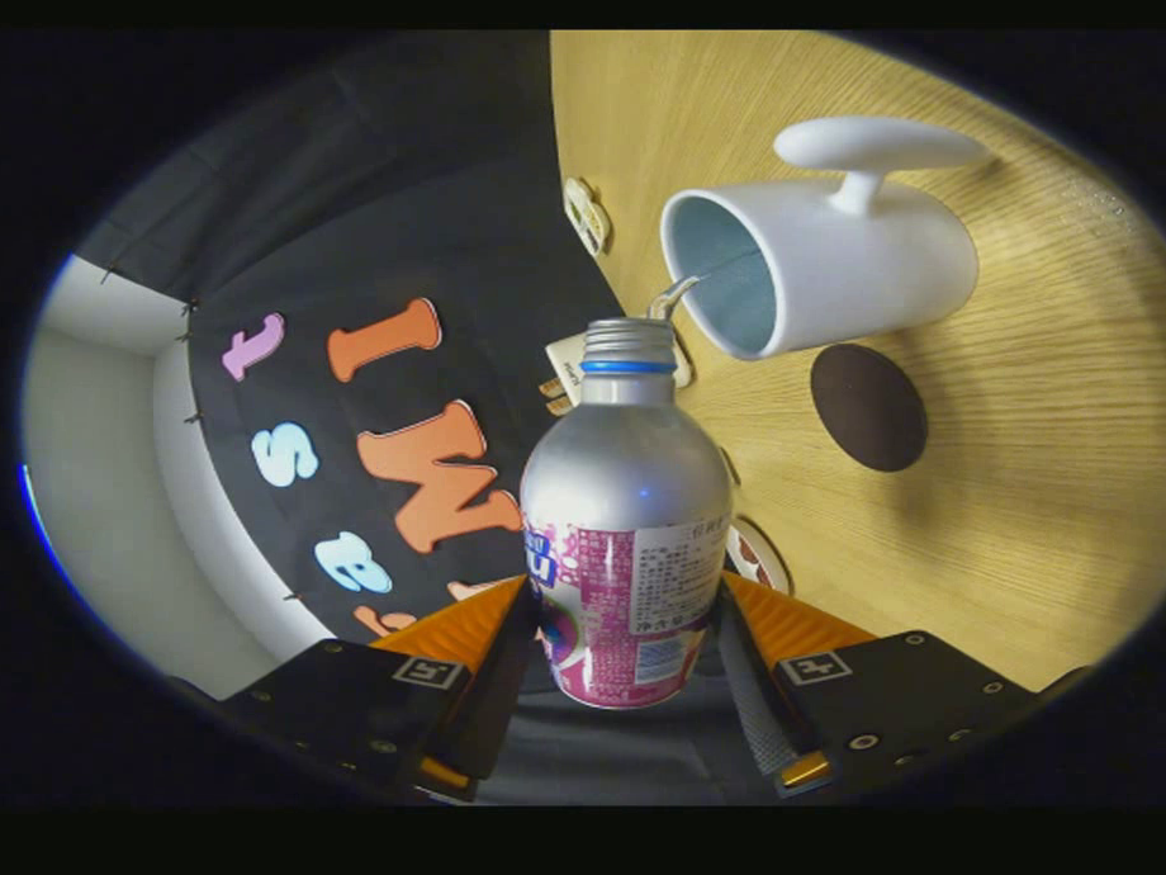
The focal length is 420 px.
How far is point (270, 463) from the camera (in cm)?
84.5
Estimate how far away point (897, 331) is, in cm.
16.5
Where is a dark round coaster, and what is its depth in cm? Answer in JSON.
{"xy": [867, 401], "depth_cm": 21.6}
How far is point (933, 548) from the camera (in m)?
0.20
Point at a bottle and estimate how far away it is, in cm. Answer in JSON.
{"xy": [625, 479], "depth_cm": 10.2}
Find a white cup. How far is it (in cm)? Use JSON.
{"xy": [844, 255], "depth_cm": 10.3}
